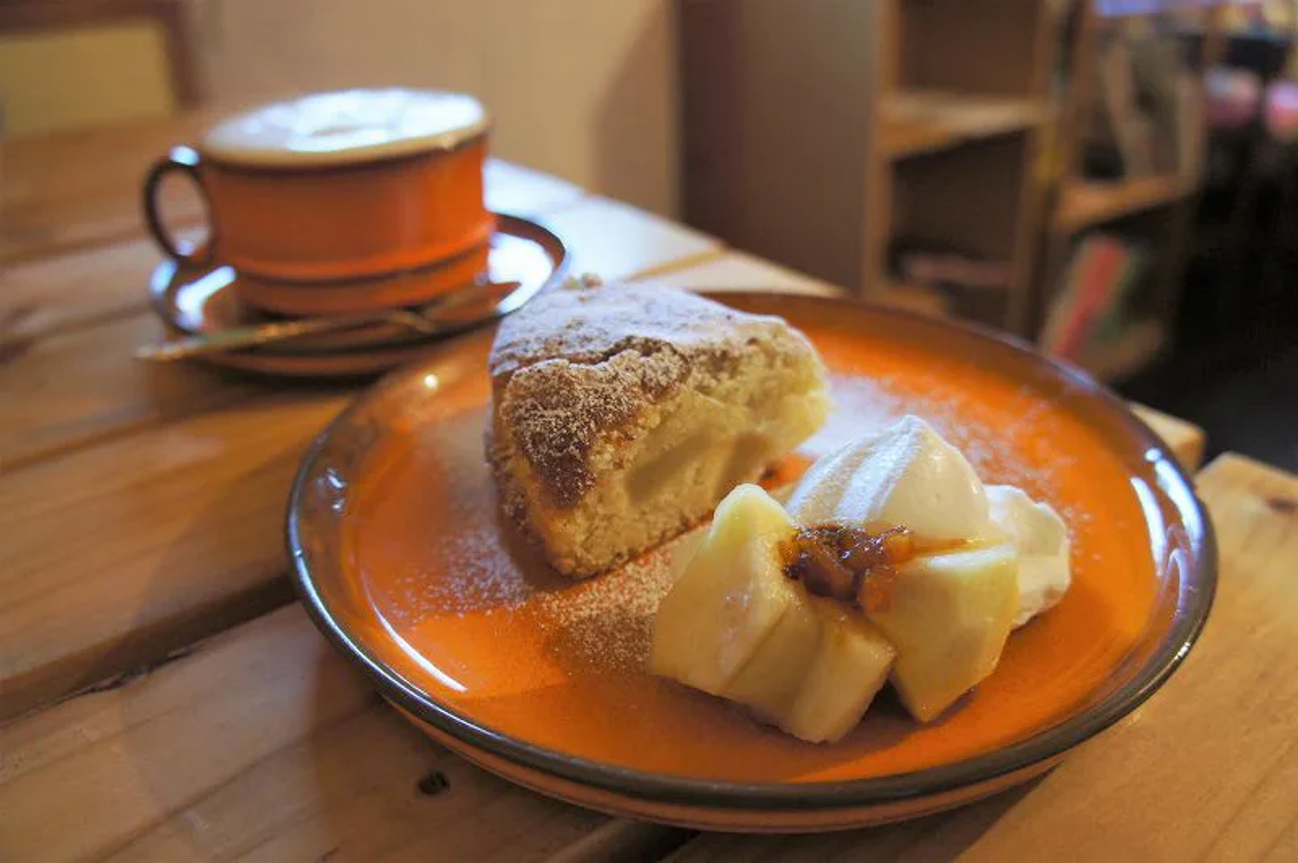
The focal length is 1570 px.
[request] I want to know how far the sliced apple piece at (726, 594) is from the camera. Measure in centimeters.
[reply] Close to 34.2 centimeters.
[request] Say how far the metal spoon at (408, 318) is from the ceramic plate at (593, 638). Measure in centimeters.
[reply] ~15.9 centimeters
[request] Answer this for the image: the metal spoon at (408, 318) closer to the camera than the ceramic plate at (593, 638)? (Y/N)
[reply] N
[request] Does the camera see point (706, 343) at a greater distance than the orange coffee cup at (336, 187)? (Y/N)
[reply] N
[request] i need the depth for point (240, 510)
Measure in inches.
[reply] Depth: 17.0 inches.
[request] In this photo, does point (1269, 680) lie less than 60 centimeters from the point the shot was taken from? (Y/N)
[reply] Y
